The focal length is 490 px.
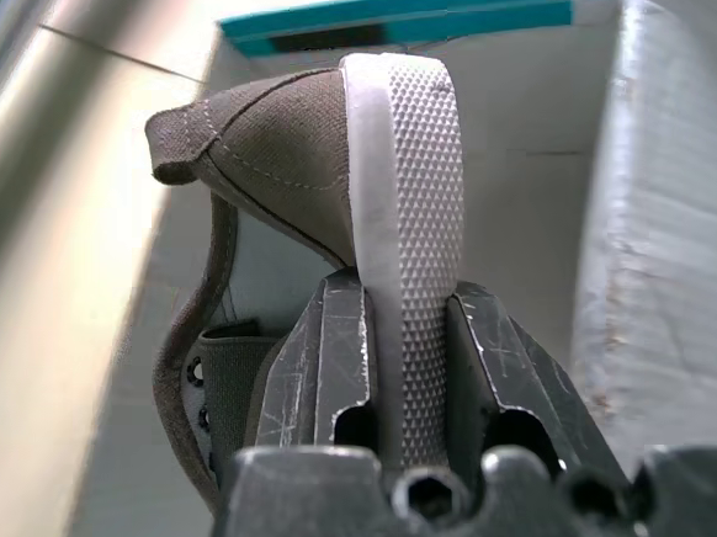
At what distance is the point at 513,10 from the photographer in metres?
0.145

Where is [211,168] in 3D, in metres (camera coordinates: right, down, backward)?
(-0.029, -0.020, -0.095)

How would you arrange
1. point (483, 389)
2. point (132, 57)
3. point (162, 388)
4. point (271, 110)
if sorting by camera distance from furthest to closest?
1. point (132, 57)
2. point (162, 388)
3. point (271, 110)
4. point (483, 389)

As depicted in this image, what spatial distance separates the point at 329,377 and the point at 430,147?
0.042 m

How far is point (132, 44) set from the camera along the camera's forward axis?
1.101 feet

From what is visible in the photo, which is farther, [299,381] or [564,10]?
[564,10]

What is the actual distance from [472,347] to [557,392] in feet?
0.039

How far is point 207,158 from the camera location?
95mm

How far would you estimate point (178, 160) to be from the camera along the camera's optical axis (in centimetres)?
9.6

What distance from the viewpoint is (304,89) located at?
0.092 metres

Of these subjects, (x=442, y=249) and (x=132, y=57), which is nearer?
(x=442, y=249)

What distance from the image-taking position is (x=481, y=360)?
0.064 metres

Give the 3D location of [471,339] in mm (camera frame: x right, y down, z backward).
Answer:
(16, 10, -68)

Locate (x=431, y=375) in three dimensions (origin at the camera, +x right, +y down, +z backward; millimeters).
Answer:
(11, 17, -76)

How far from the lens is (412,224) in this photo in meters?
0.077

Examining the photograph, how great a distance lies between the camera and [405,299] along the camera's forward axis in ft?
0.246

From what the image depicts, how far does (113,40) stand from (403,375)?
1.212ft

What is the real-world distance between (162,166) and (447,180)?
58 mm

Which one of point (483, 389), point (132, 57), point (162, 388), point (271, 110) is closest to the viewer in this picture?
point (483, 389)

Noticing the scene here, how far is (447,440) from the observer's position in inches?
2.92

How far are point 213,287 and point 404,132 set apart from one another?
0.220ft

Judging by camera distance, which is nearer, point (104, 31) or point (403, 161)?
point (403, 161)
